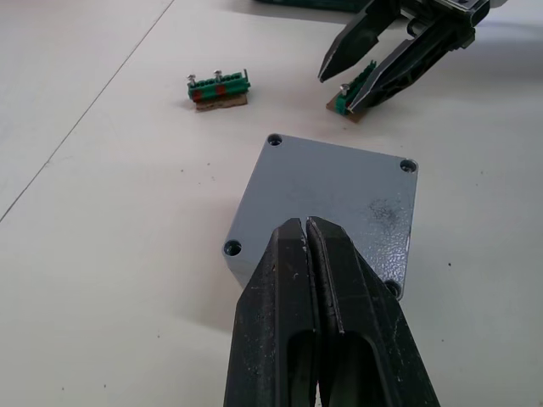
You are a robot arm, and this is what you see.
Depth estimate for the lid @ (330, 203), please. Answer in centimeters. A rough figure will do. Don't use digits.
fifteen centimetres
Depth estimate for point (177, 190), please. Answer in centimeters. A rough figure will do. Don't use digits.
twenty-three centimetres
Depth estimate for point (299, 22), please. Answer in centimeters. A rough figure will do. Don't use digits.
thirty-two centimetres
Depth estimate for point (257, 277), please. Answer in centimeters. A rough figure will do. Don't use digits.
seven centimetres
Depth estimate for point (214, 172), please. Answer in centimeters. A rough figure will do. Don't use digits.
twenty-four centimetres
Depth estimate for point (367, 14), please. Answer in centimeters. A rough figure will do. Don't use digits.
twenty-three centimetres
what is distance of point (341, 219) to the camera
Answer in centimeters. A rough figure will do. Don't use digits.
fifteen centimetres
